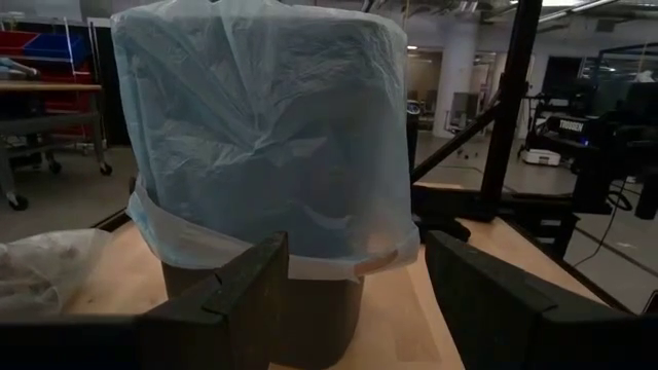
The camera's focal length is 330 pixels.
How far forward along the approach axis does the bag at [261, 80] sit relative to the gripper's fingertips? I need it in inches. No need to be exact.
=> The forward distance from the fingertips along the gripper's axis to the bag at [261, 80] is 5 in.
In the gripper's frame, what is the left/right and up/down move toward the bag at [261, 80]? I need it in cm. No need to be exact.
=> To center the bag at [261, 80] on the tool axis, the gripper moves 5 cm to the left and 5 cm up.
